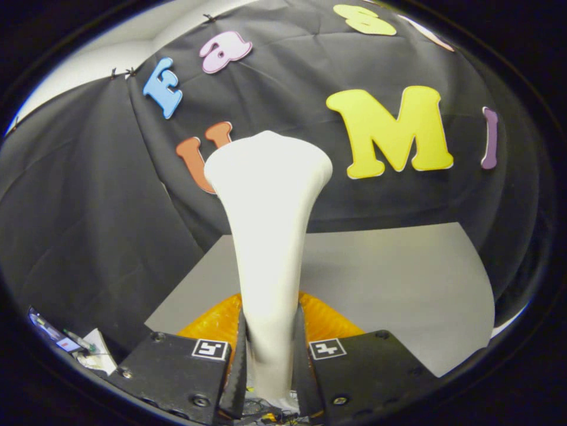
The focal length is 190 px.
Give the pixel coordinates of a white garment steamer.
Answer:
[269, 236]

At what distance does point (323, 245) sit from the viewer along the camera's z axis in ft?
1.12

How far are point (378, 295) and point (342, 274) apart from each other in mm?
70

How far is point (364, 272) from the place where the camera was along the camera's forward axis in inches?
9.88

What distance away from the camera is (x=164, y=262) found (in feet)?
2.37

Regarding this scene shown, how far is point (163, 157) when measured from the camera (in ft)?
2.10

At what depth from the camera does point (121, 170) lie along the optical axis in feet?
1.76

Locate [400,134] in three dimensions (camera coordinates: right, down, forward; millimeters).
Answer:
(326, -249, 405)

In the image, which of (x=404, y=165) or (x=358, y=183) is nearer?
(x=404, y=165)

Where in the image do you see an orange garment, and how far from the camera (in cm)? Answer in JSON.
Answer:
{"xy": [328, 322], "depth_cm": 8.9}

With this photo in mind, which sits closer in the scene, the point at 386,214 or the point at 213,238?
the point at 386,214

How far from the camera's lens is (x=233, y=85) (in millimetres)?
445

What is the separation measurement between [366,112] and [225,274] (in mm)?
564

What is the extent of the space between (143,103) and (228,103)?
0.46 metres

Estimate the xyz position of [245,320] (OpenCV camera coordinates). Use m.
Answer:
(-0.023, 0.076, 0.098)

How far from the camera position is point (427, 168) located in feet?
1.37

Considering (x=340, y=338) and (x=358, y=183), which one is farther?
(x=358, y=183)

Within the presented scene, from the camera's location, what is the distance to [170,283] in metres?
0.73

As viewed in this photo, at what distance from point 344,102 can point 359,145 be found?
0.493 feet
